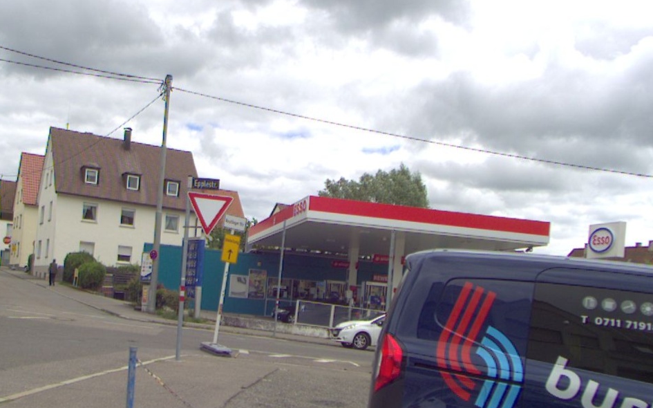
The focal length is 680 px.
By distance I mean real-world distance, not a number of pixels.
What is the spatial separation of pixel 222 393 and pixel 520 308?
4741 millimetres

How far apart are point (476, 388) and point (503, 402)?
0.17 meters

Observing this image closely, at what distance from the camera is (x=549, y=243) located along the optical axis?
31.8m

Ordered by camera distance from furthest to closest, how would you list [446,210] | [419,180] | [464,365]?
[419,180], [446,210], [464,365]

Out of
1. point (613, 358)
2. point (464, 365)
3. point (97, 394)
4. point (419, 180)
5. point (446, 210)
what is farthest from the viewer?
point (419, 180)

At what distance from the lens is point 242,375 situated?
10110mm

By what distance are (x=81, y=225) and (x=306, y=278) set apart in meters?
19.4

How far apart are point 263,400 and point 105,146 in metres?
51.9

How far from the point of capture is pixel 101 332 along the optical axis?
15586mm

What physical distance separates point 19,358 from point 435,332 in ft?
24.8

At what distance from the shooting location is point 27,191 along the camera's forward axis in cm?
6848

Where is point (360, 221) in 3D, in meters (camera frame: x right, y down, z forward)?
(1.34, 0.75, 29.54)

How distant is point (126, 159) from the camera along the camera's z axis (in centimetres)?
5641

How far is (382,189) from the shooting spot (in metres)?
54.1

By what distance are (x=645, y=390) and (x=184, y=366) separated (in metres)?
7.78

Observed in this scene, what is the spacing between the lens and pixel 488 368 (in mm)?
4208

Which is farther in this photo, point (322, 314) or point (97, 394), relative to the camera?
point (322, 314)

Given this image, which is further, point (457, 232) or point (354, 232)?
point (354, 232)

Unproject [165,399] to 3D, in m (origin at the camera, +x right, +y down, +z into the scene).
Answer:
(-1.77, 2.06, 7.17)

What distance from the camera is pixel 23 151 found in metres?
72.1

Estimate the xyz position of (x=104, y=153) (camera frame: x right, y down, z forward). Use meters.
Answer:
(-18.46, -4.11, 55.67)

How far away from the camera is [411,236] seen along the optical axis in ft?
108

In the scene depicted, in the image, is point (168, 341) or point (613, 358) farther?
point (168, 341)
